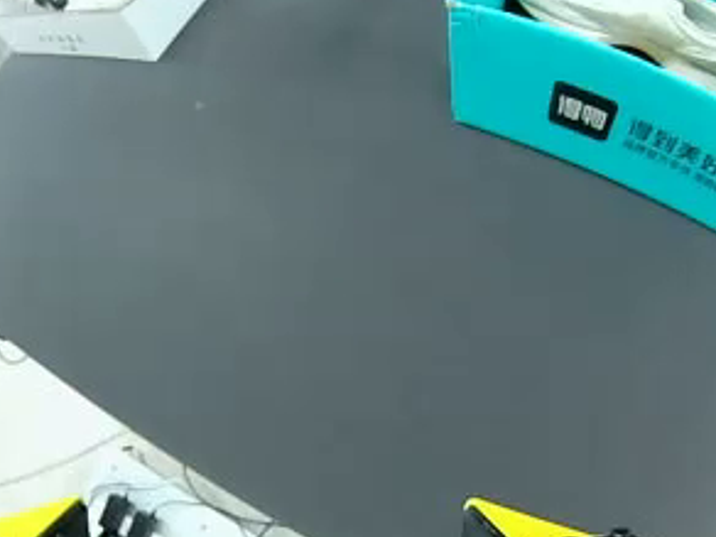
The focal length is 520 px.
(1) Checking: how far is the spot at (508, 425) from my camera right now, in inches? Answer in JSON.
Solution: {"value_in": 15.7}
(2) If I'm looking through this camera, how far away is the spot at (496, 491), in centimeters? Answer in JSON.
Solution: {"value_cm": 38.1}
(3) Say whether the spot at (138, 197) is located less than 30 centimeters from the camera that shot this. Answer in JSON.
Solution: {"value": false}
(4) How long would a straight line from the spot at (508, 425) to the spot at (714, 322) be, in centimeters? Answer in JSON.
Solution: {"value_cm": 22.8}
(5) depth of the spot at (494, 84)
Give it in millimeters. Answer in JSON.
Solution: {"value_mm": 439}
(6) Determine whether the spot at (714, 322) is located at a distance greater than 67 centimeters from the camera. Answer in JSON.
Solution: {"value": false}
